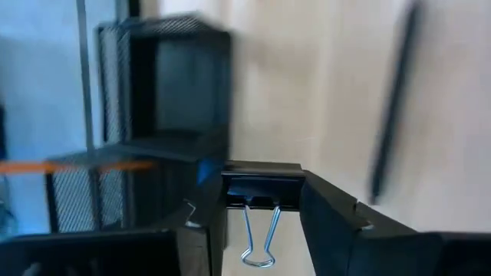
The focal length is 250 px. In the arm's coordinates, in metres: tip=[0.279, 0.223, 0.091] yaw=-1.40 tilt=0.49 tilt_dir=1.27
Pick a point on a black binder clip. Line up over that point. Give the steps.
Black binder clip: at (263, 191)
Spot straight below the gripper: (270, 183)
Gap right in the image ≈ 0.002 m
Gap up in the image ≈ 0.001 m
Image right, in the arm's axes = (cos(yaw), sin(yaw)) = (cos(-1.40), sin(-1.40)) = (0.170, -0.985)
Image up, in the arm's axes = (-sin(yaw), cos(yaw)) = (0.985, 0.170)
Move = gap right × image right + gap up × image up = 0.002 × (0.170, -0.985) + 0.001 × (0.985, 0.170) = (0.001, -0.002) m
Target = tip + move = (0.279, 0.223) + (0.001, -0.002) = (0.280, 0.221) m
Length of the move = √(0.001² + (-0.002)²) = 0.002 m
Lined up already (within 0.02 m)? 0.002 < 0.02, so yes
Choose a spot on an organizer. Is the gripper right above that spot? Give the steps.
Organizer: at (166, 84)
Spot straight below the gripper: (270, 183)
Gap right in the image ≈ -0.146 m
Gap up in the image ≈ 0.055 m
Image right, in the arm's axes = (cos(yaw), sin(yaw)) = (cos(-1.40), sin(-1.40)) = (0.170, -0.985)
Image up, in the arm's axes = (-sin(yaw), cos(yaw)) = (0.985, 0.170)
Move = gap right × image right + gap up × image up = -0.146 × (0.170, -0.985) + 0.055 × (0.985, 0.170) = (0.029, 0.153) m
Target = tip + move = (0.279, 0.223) + (0.029, 0.153) = (0.308, 0.376) m
Length of the move = √(0.029² + 0.153²) = 0.156 m
Lined up (within 0.02 m)? 0.156 ≥ 0.02, so no
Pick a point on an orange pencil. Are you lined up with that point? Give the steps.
Orange pencil: at (31, 167)
Spot straight below the gripper: (270, 183)
Gap right in the image ≈ -0.161 m
Gap up in the image ≈ -0.007 m, after correcting for the viewing angle (in raw pixels, the point is above the landing spot)
Image right, in the arm's axes = (cos(yaw), sin(yaw)) = (cos(-1.40), sin(-1.40)) = (0.170, -0.985)
Image up, in the arm's axes = (-sin(yaw), cos(yaw)) = (0.985, 0.170)
Move = gap right × image right + gap up × image up = -0.161 × (0.170, -0.985) + (-0.007) × (0.985, 0.170) = (-0.034, 0.157) m
Target = tip + move = (0.279, 0.223) + (-0.034, 0.157) = (0.245, 0.380) m
Length of the move = √((-0.034)² + 0.157²) = 0.161 m
Lined up (within 0.02 m)? 0.161 ≥ 0.02, so no
